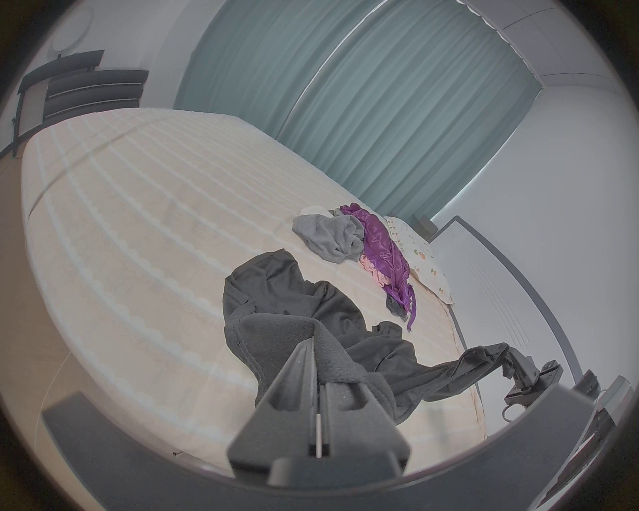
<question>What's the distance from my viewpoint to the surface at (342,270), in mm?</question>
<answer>approx. 492 mm</answer>
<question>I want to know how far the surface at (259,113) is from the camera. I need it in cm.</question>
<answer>approx. 129.7 cm</answer>
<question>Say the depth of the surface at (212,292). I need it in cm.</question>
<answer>approx. 23.9 cm</answer>
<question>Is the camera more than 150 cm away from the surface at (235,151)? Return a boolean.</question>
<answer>false</answer>
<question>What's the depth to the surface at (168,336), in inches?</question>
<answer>approx. 6.4 in</answer>
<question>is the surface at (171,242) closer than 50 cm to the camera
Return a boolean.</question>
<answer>true</answer>
